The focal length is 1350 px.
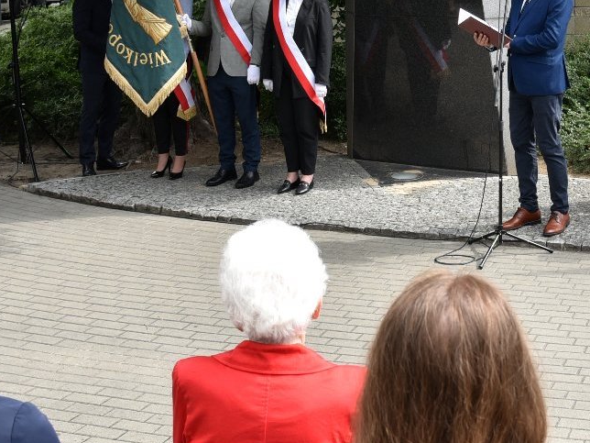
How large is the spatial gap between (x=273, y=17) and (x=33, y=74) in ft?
19.3

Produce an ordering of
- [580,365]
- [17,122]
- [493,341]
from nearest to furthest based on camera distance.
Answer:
[493,341] → [580,365] → [17,122]

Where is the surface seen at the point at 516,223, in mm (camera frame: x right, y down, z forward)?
(1653, 15, 10012)

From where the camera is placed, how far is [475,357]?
2.49 metres

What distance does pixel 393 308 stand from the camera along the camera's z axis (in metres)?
2.61

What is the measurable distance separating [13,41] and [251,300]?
10.3m

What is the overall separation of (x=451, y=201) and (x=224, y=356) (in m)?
7.89

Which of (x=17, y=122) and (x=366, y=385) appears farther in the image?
(x=17, y=122)

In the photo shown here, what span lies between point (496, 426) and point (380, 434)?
0.70 ft

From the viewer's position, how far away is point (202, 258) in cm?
976

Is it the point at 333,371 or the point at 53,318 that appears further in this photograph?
the point at 53,318

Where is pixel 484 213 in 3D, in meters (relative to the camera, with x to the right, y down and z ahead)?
(1.50, -0.06, 10.62)

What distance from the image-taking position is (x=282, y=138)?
11695 millimetres

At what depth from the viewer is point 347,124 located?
13.1 metres

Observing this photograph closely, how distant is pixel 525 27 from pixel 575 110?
396 centimetres

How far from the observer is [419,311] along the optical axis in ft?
8.36

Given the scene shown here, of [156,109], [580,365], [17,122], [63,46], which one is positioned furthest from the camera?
[63,46]

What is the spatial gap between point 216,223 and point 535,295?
10.6 ft

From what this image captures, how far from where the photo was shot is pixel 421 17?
12.2m

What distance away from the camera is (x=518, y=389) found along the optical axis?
8.23 ft

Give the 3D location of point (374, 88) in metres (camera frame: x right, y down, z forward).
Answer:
(0.75, -1.25, 12.64)

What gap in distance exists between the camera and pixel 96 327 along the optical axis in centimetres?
816

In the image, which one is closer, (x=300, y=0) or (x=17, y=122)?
(x=300, y=0)
